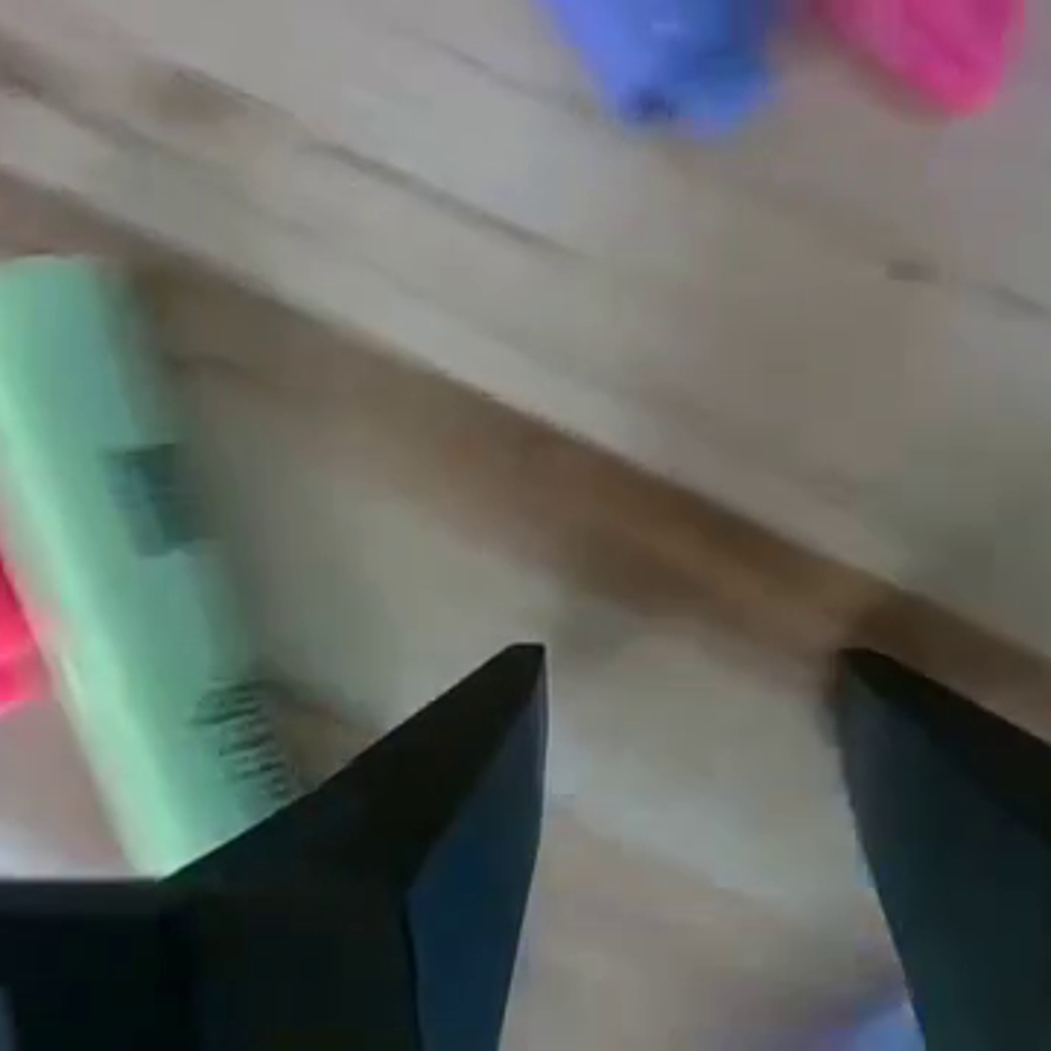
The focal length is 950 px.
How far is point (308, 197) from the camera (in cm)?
10.8
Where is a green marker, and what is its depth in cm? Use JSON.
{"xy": [21, 325], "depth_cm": 9.9}
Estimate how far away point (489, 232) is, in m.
0.105
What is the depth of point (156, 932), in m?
0.034
